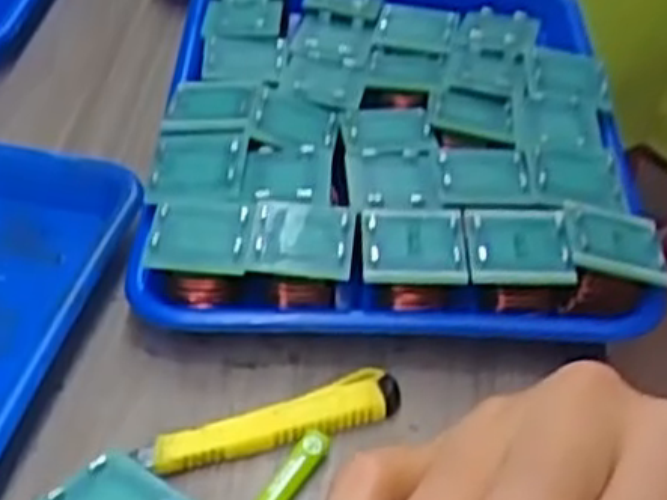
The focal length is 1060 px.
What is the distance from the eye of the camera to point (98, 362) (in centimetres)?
48.8

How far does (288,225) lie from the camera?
1.607 ft

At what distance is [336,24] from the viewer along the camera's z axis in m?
0.634

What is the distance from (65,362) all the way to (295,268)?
11.4cm

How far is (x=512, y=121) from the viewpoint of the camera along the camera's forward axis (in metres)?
0.559

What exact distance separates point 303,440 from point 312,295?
0.068 metres

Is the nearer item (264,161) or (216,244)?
(216,244)

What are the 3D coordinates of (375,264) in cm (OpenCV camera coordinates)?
(1.9, 0.6, 47.8)

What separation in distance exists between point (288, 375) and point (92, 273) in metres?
0.102

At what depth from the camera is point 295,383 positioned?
49.3cm

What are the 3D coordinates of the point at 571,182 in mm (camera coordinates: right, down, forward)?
(115, -32, 519)

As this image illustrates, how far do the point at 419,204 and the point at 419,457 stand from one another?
314 mm

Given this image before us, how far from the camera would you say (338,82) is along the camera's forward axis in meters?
0.593

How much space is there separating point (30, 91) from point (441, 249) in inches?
14.10

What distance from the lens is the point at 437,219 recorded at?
497 mm

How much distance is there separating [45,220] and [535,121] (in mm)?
261

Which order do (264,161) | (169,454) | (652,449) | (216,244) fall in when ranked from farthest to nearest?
(264,161) → (216,244) → (169,454) → (652,449)

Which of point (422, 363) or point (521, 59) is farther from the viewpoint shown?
point (521, 59)

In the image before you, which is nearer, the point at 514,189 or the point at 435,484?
the point at 435,484

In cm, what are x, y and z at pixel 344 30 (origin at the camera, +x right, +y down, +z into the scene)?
(0.6, -12.8, 63.1)

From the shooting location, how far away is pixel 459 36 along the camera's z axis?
0.623 meters

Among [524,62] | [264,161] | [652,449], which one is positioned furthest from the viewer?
[524,62]

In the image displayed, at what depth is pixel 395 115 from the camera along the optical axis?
570 millimetres
